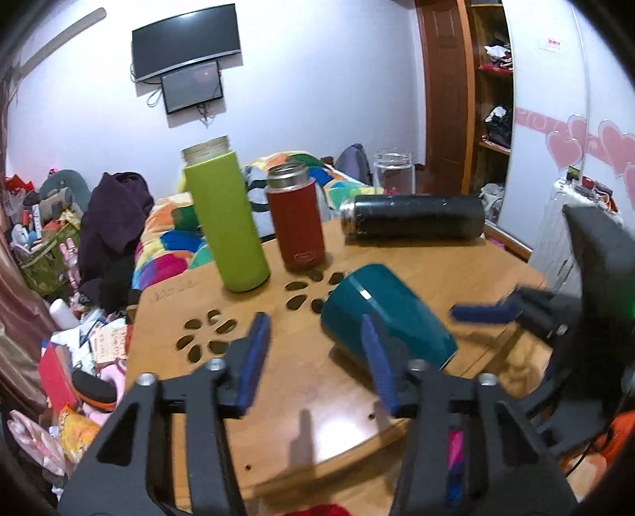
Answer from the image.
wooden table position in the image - [301, 428]
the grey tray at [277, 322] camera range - Grey tray not found
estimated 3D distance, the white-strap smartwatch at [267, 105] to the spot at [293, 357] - Not in this picture
